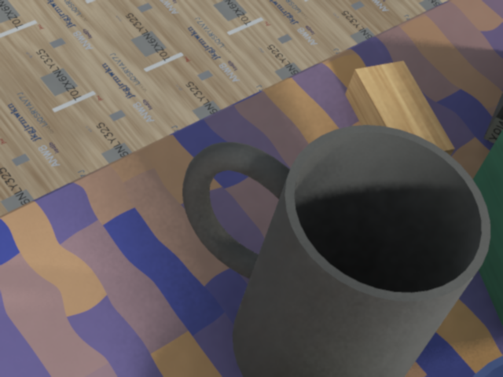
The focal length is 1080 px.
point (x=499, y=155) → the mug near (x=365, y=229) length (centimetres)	6.6
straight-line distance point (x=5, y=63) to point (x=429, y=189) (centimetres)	133.8
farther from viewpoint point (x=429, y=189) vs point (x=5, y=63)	point (x=5, y=63)
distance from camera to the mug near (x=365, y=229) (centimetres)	40.6
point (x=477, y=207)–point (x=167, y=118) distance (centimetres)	129.1
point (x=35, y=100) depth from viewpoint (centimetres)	159.5
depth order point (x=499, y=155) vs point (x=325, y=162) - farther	point (x=499, y=155)
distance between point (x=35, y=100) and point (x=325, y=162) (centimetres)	128.0
